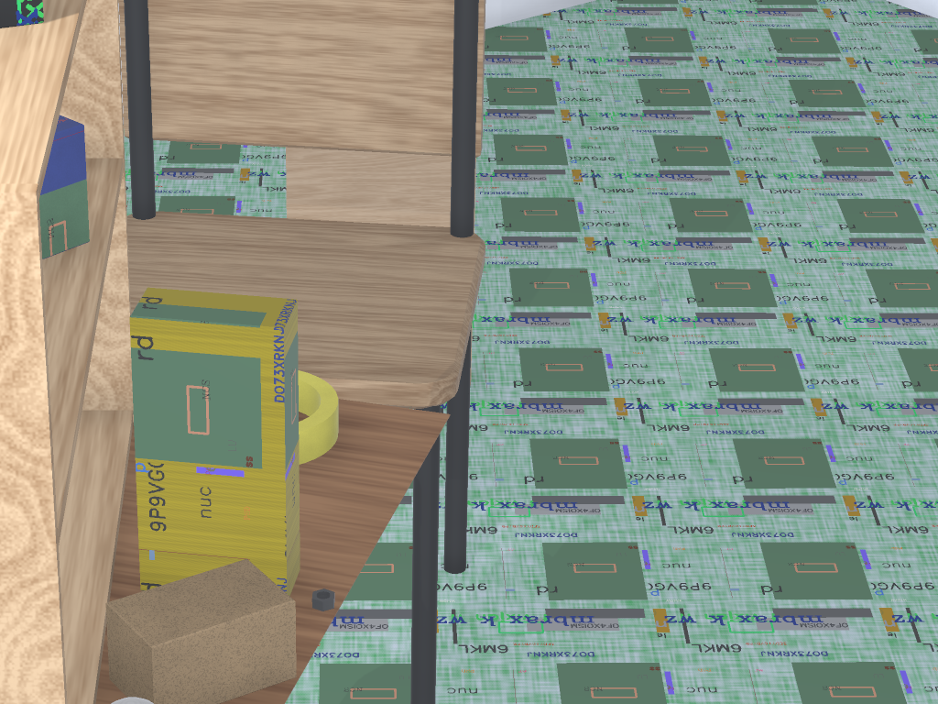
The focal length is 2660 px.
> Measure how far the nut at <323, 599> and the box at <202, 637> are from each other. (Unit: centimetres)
13cm.
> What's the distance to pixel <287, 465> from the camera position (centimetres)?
152cm.
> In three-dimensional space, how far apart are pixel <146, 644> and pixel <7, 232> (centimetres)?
33cm.
